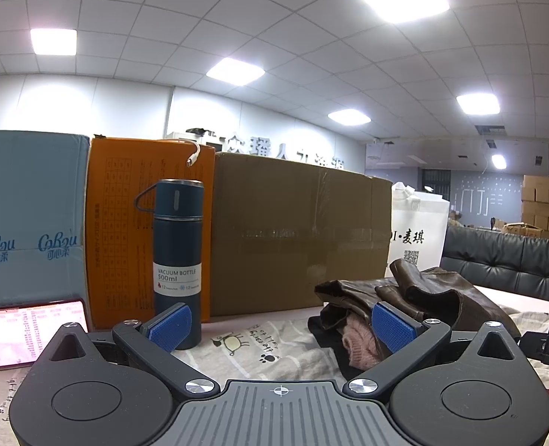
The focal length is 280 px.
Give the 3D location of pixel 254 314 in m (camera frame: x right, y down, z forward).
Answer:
(-0.035, 0.162, 0.475)

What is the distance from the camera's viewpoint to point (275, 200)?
0.477 metres

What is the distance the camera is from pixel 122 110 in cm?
319.7

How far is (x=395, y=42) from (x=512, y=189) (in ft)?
15.021

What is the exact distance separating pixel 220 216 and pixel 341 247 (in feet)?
0.825

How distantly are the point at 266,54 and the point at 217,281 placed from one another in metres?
3.010

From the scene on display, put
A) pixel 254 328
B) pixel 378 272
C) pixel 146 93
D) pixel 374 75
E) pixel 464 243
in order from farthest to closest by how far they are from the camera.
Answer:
pixel 146 93 > pixel 374 75 > pixel 464 243 > pixel 378 272 > pixel 254 328

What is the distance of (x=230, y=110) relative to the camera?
4.127 meters

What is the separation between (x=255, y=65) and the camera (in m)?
2.994

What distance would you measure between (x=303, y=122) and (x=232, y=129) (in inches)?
58.81

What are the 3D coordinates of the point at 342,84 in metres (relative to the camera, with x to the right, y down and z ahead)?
(0.883, -1.829, 3.263)

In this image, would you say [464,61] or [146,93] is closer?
[464,61]

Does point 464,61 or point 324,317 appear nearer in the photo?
point 324,317

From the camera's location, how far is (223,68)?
3.065 meters

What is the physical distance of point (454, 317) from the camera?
24.5 cm

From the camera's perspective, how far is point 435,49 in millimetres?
1961

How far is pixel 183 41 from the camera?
7.842 ft

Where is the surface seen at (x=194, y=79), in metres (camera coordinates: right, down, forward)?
(-1.123, -2.006, 3.410)

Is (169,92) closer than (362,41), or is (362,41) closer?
(362,41)

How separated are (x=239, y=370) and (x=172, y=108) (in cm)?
405.4

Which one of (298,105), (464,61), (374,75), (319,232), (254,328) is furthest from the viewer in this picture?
(298,105)

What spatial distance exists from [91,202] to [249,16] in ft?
8.085

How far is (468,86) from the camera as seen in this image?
2.404 m
